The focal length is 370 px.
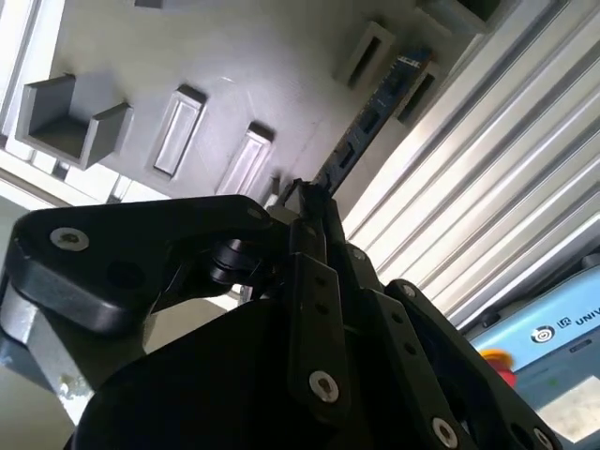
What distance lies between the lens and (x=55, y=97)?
8.26 inches

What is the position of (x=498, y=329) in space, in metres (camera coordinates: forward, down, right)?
(0.292, 0.083, 0.158)

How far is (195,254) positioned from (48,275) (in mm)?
33

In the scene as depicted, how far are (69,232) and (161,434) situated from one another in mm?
43

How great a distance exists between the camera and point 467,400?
88mm

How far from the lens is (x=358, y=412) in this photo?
69mm

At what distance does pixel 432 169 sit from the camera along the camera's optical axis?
0.256m

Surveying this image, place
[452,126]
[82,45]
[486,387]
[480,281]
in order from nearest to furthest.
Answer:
[486,387] → [82,45] → [452,126] → [480,281]

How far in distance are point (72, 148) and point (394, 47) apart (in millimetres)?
195

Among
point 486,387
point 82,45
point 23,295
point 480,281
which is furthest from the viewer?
point 480,281

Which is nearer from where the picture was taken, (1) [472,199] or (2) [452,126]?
(2) [452,126]

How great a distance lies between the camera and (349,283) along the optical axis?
0.354 feet

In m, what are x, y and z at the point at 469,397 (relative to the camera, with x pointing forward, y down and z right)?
(0.088, 0.041, 0.041)

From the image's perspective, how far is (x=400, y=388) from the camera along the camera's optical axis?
0.227 feet

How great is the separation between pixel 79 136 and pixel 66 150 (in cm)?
1.8

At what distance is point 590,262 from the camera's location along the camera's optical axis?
275 millimetres

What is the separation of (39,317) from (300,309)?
48 millimetres

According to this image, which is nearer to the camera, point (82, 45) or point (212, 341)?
point (212, 341)

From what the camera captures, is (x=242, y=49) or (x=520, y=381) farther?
(x=520, y=381)

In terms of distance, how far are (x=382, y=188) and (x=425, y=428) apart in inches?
8.42

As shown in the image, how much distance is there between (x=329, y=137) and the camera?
238 millimetres

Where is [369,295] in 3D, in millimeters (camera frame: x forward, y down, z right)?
(98, 19, 19)

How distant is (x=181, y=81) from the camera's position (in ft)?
0.726
